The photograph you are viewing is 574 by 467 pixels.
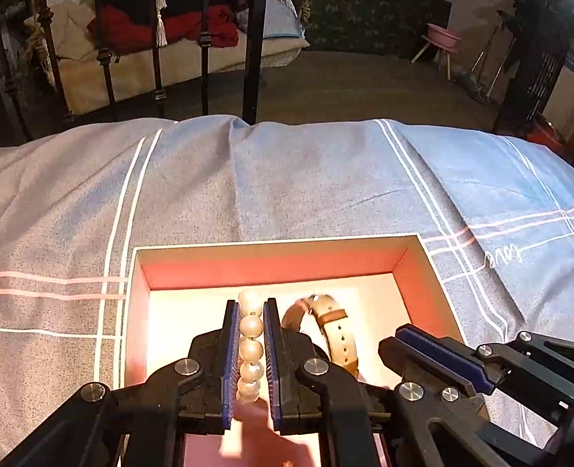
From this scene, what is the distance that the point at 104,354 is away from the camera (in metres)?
0.162

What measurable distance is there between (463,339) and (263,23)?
70.9 cm

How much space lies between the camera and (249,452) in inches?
5.81

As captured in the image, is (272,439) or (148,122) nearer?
(272,439)

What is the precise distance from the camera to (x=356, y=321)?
0.215 metres

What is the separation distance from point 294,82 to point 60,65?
1.233 metres

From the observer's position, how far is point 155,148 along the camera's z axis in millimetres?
280

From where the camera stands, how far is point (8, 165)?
0.769 ft

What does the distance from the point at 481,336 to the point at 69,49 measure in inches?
55.28

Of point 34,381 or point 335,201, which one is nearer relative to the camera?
point 34,381

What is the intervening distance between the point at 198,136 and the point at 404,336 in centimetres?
27.8

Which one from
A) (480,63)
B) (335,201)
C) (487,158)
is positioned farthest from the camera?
(480,63)

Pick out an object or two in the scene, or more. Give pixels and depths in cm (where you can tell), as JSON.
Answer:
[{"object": "box", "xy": [279, 265], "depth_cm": 20.6}, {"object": "pearl bracelet", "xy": [251, 350]}, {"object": "blue-grey striped sheet", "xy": [18, 217], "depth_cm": 19.8}, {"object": "black iron bed rail", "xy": [254, 41], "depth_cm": 61.4}]

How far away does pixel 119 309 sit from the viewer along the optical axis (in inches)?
7.28

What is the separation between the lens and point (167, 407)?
0.061 metres

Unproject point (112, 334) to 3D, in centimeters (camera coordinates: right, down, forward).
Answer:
(-11.4, 6.8, 17.3)

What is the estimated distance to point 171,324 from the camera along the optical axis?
7.46 inches

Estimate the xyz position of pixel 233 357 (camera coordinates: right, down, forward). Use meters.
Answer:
(-0.015, 0.037, 0.087)
